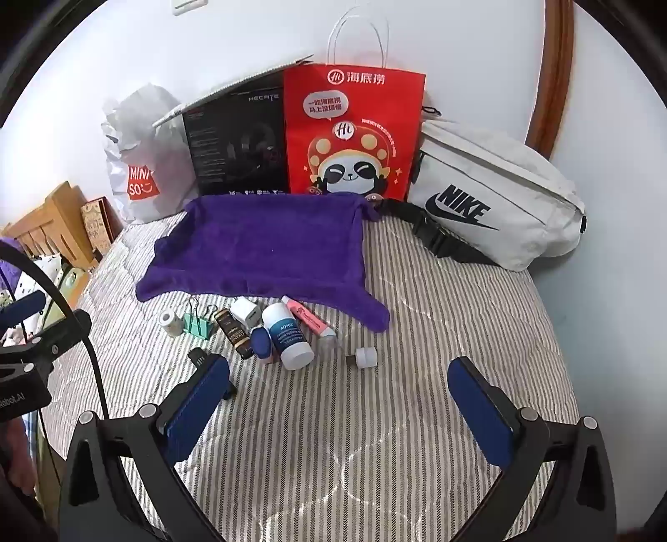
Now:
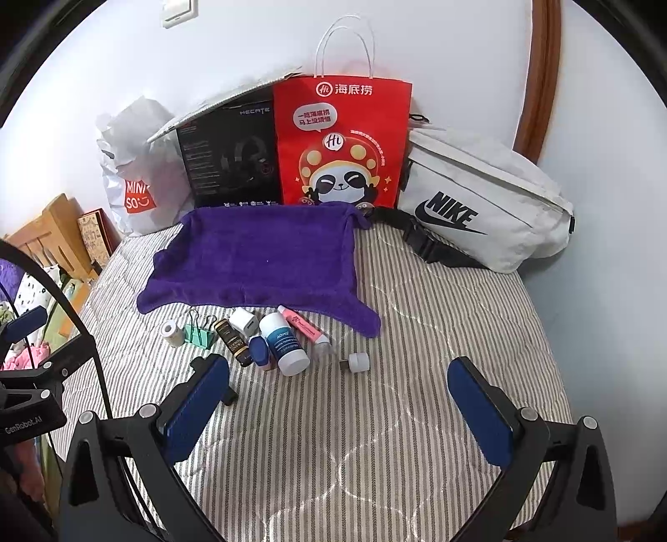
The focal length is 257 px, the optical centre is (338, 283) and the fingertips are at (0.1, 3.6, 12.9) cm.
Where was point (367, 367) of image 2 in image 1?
[375, 363]
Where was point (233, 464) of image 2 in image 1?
[229, 462]
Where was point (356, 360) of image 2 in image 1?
[363, 355]
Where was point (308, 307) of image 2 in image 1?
[313, 299]
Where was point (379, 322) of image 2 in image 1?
[388, 317]
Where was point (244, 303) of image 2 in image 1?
[246, 293]
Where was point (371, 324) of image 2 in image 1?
[379, 318]
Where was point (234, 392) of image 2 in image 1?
[233, 386]
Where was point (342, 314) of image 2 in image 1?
[349, 307]
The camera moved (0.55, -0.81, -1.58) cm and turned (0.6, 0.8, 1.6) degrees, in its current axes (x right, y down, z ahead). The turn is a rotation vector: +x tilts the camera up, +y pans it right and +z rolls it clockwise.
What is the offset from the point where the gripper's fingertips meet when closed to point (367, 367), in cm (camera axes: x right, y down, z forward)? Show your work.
Same point in image 1: (375, 363)
Lens distortion: small
With the camera's turn undone = (375, 363) rotated by (-0.6, -0.8, -1.6) degrees = (374, 365)
Shift in x = 374 - 367 = 7 px, too small to triangulate
Depth ~ 28.8 cm
Right of the camera ~ 3.4 cm
Down from the camera ~ 9.9 cm
From the fingertips = (right, down, depth) - fingertips = (3.4, 9.9, 28.8) - (0.1, 3.6, 12.9) = (3.3, 6.3, 15.9) cm
Would the fingertips close on that exact spot? no
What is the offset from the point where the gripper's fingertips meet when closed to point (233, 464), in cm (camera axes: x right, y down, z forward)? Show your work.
Same point in image 1: (229, 462)
Lens distortion: too large to triangulate
Depth ~ 21.3 cm
Right of the camera ~ -11.7 cm
Down from the camera ~ 20.0 cm
From the fingertips = (right, down, depth) - fingertips = (-11.7, 20.0, 21.3) - (0.1, 3.6, 12.9) = (-11.8, 16.4, 8.4) cm
Would the fingertips close on that exact spot? no
